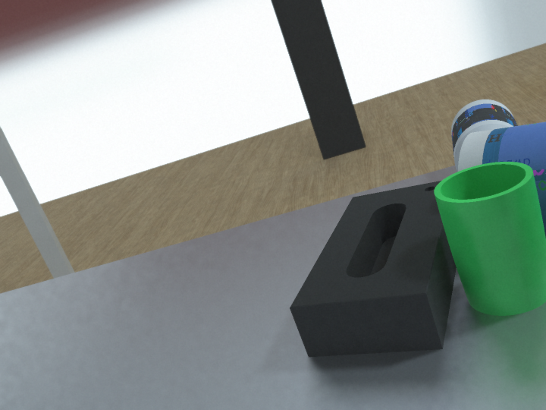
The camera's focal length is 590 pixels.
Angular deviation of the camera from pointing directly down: 72°
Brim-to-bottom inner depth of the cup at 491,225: 6.2 cm
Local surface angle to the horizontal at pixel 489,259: 88°
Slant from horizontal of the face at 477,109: 2°
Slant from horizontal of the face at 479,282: 87°
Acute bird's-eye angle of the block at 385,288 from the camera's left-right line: 68°
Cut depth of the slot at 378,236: 2.5 cm
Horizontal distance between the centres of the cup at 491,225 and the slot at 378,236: 7.6 cm
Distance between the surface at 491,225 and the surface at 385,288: 6.2 cm
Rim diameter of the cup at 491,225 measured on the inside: 4.3 cm
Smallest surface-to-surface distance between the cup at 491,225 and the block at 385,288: 0.7 cm
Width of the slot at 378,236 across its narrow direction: 2.4 cm
